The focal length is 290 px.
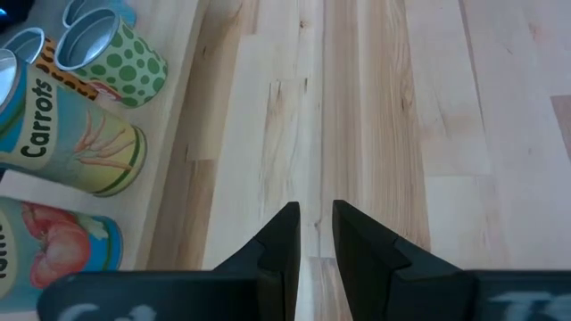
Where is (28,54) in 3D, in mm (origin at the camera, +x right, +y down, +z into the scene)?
(-235, -98, 258)

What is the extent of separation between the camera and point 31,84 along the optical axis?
16.6 centimetres

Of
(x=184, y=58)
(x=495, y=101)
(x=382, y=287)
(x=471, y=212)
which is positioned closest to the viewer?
(x=382, y=287)

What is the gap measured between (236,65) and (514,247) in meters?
0.286

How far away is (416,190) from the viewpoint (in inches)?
8.22

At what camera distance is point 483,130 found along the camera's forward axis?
0.209 m

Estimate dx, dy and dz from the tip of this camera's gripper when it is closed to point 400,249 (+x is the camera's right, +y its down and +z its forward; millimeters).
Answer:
(16, 1, -42)

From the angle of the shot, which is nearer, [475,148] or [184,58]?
[475,148]

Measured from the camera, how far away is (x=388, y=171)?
0.220m

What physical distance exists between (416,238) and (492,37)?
177mm

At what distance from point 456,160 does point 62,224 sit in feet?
0.883

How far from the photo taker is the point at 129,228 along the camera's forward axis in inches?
8.64

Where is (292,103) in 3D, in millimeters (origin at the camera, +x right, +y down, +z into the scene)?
(4, -56, 271)

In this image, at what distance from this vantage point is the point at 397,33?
263 millimetres

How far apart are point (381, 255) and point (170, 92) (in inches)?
9.84

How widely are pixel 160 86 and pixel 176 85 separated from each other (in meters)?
0.016

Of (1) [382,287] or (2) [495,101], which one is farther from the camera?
(2) [495,101]

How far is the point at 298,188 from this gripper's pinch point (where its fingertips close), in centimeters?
12.9

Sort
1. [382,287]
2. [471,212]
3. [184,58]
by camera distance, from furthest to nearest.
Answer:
1. [184,58]
2. [471,212]
3. [382,287]

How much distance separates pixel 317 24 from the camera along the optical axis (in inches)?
11.74

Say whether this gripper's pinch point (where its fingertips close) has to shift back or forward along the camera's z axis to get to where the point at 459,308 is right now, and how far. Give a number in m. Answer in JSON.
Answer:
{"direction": "back", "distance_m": 0.071}

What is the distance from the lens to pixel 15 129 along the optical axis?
160 mm

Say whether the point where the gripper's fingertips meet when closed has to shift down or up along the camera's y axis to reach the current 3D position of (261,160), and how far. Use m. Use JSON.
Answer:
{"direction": "up", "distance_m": 0.022}

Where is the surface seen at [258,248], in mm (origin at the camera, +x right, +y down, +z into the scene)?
(-7, 20, 68)

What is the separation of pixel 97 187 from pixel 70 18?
217 mm

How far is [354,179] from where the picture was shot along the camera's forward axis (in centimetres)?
22.6

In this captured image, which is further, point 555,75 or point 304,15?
point 304,15
